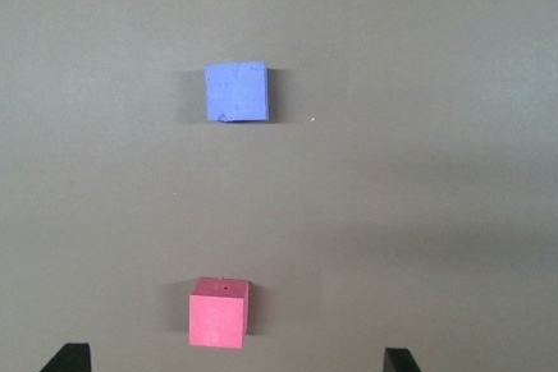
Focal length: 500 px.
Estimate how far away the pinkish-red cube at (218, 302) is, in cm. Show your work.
Real span ≈ 7.9 cm
Edge pixels: (216, 345), (220, 278)
Span in pixels = sqrt((220 - 216)^2 + (345 - 278)^2) = 67 px
Distance = focal length * real span / span in pixels = 500 * 7.9 / 67 = 59.0 cm
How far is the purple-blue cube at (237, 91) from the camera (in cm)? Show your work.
Real span ≈ 6.2 cm
Edge pixels: (206, 93), (266, 90)
Span in pixels = sqrt((266 - 206)^2 + (93 - 90)^2) = 60 px
Distance = focal length * real span / span in pixels = 500 * 6.2 / 60 = 51.7 cm
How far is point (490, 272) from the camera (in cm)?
58.4
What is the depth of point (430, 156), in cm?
56.9
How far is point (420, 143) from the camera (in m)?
0.567
